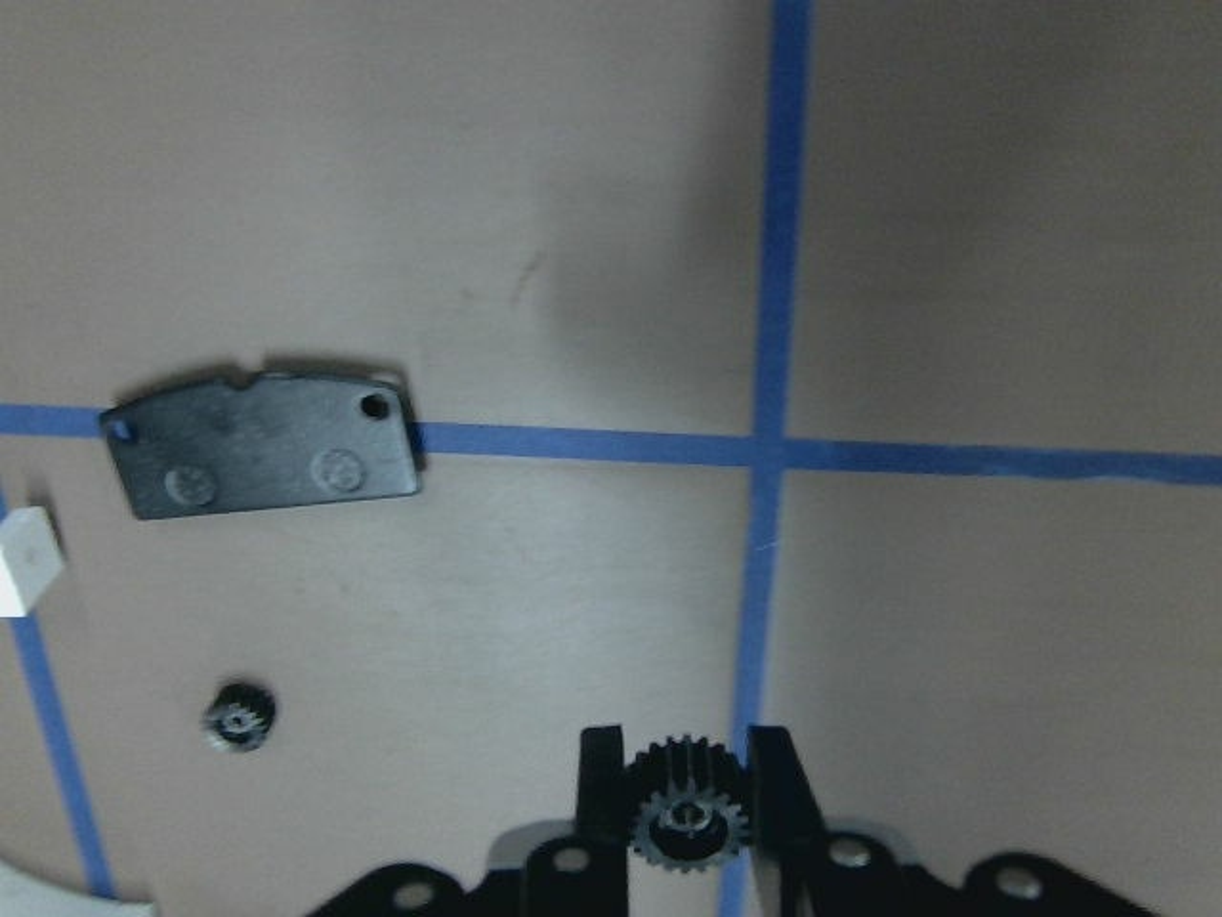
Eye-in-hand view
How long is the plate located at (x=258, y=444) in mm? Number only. 88
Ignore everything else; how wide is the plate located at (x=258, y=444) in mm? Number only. 39
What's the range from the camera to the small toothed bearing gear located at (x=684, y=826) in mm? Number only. 150
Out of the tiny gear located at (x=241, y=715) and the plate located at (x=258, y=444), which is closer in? plate
